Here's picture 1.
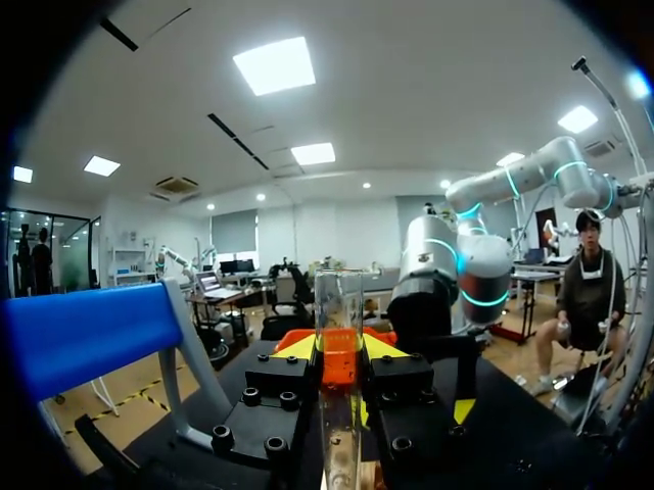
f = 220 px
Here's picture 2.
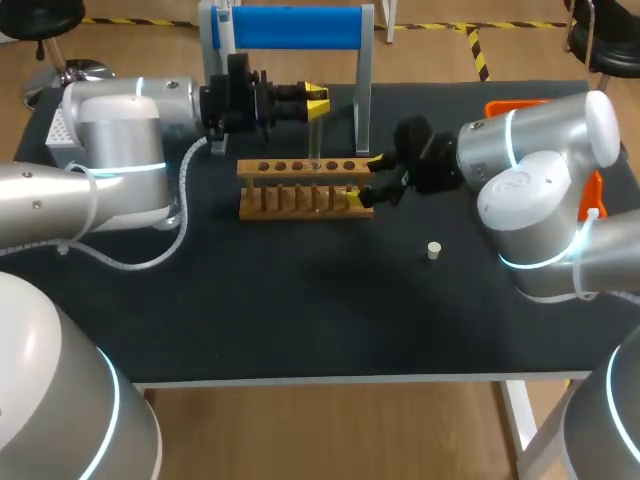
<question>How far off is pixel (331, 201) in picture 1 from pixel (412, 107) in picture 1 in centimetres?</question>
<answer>354 centimetres</answer>
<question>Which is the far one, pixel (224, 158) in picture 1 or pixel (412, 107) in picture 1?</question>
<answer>pixel (224, 158) in picture 1</answer>
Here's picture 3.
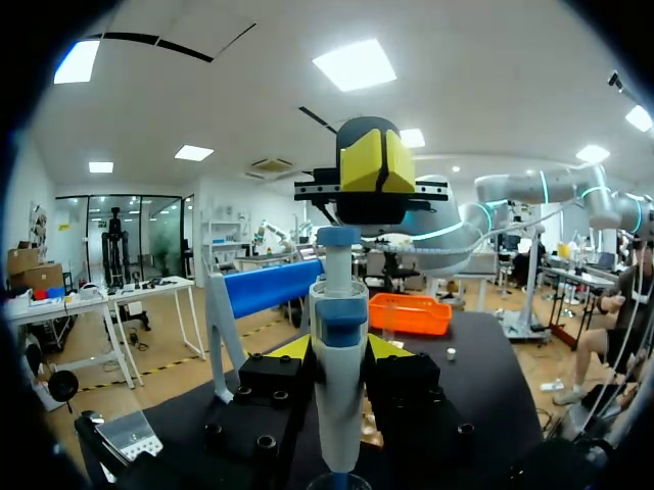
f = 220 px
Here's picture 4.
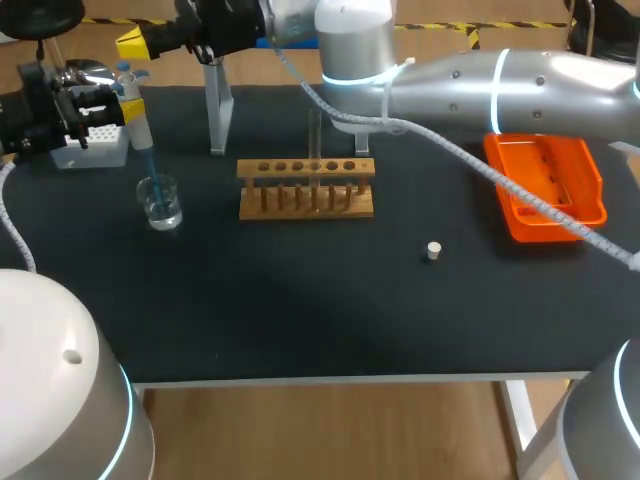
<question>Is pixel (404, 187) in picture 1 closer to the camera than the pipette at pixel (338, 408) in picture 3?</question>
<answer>no</answer>
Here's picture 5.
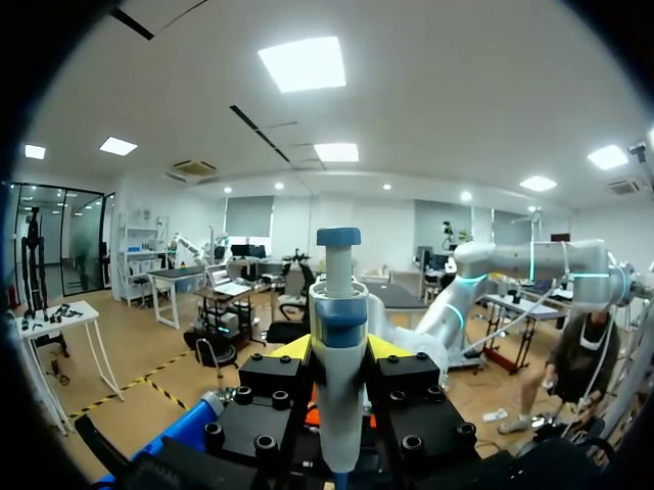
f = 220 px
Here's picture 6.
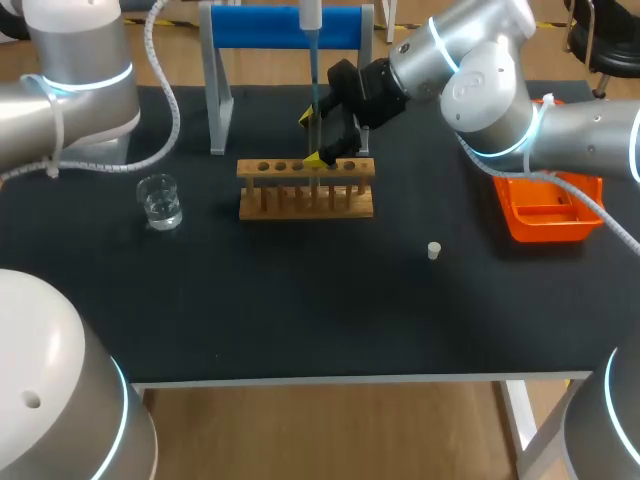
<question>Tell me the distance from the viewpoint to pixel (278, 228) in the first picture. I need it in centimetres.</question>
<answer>537 centimetres</answer>
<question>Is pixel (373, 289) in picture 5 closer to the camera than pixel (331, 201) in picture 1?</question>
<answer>yes</answer>
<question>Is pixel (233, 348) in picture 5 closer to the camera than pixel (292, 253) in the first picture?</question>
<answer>yes</answer>
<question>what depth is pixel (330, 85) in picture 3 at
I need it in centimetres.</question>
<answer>172 centimetres</answer>
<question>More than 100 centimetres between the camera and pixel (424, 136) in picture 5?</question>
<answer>yes</answer>
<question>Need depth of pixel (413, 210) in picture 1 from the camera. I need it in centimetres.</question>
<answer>527 centimetres</answer>
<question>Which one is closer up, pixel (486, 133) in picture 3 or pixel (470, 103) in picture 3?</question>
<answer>pixel (470, 103) in picture 3</answer>
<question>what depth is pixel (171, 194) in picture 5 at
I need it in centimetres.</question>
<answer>375 centimetres</answer>
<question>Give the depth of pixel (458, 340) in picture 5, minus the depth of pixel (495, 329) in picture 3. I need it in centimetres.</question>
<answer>151 centimetres</answer>
